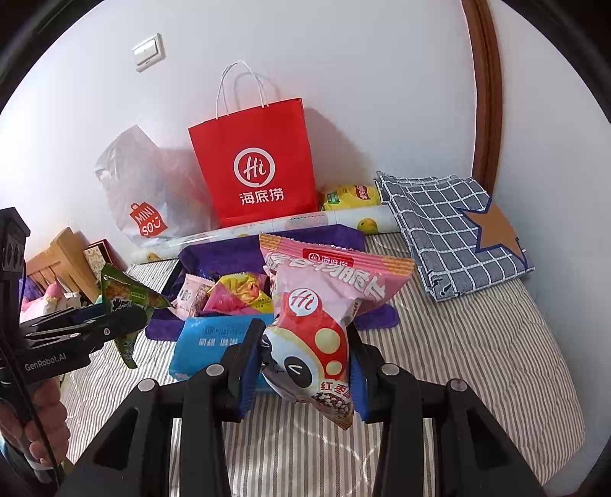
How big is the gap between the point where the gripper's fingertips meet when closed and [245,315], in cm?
16.3

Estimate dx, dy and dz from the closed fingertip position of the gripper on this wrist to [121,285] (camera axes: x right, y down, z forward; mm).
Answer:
(-135, -22, 7)

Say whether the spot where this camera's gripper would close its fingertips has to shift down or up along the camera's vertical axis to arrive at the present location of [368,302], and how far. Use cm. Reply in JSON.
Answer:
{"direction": "up", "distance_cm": 2.1}

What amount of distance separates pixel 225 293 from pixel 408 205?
1.123 ft

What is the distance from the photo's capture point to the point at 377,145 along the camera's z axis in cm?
48.4

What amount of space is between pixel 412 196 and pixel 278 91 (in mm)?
368

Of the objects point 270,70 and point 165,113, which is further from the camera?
point 165,113

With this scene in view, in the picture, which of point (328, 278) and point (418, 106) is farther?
point (418, 106)

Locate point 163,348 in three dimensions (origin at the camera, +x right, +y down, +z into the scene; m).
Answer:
(-0.222, 0.134, 0.313)

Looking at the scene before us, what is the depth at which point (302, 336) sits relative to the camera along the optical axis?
8.7 cm

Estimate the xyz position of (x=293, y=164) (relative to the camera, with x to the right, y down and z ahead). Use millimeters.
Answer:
(-17, -191, 417)

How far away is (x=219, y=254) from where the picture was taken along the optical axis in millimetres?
464

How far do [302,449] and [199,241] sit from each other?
42.6 cm

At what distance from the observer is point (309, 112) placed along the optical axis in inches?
17.37

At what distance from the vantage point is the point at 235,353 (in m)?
0.088

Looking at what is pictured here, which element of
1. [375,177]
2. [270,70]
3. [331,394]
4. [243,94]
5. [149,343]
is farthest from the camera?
[375,177]

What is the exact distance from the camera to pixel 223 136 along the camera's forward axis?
0.380 meters

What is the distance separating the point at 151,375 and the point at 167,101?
578 mm

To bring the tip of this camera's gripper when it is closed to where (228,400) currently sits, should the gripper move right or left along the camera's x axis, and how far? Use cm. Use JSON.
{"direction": "left", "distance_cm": 2.5}

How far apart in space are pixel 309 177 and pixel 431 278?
0.287 m

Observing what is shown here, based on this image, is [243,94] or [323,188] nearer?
[243,94]

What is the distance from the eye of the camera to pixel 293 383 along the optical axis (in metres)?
0.090

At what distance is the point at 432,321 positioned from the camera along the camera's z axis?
0.941 ft

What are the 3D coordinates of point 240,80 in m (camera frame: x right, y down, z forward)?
(-0.134, -0.400, 0.380)

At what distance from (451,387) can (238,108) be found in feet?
1.873

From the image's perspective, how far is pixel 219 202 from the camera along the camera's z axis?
1.580ft

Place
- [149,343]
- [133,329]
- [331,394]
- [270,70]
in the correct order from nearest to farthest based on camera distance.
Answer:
[331,394], [133,329], [149,343], [270,70]
